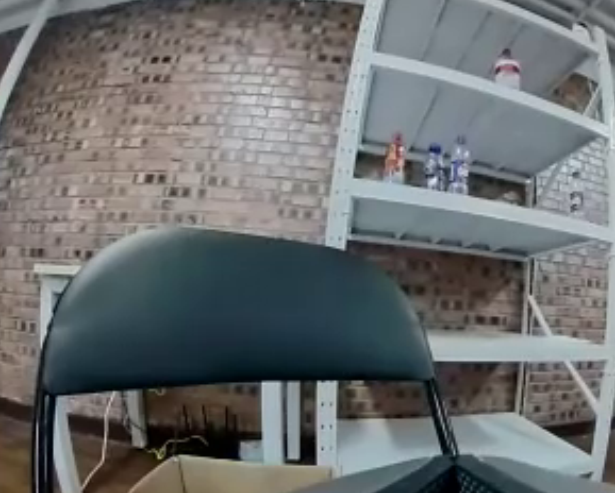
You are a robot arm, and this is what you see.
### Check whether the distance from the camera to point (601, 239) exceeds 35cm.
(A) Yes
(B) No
(A) Yes

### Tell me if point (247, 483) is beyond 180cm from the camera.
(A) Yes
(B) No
(B) No

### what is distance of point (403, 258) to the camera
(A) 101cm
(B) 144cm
(B) 144cm

